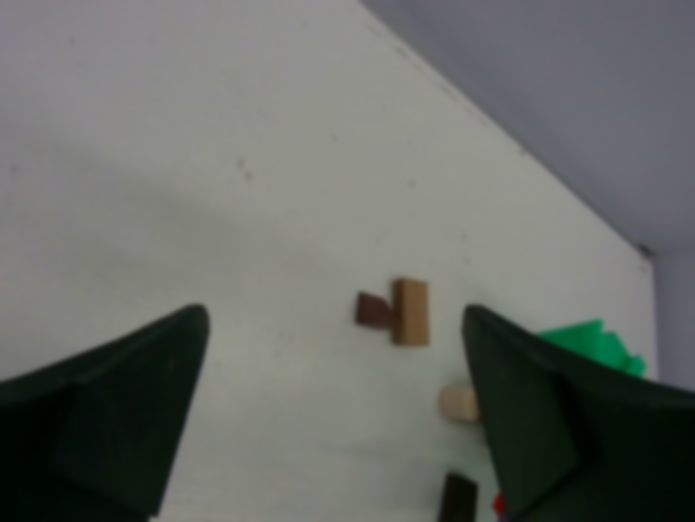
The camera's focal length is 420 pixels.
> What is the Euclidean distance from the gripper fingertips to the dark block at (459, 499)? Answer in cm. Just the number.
32.3
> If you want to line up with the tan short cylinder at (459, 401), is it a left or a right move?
right
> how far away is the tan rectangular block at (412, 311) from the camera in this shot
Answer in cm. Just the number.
38.3
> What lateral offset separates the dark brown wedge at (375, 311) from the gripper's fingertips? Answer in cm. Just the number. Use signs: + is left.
-2.7
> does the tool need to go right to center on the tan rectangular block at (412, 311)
Yes.
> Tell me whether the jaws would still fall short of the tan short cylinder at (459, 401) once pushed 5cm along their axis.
Yes.
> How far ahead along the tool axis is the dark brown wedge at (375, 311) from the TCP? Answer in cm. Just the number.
12.9
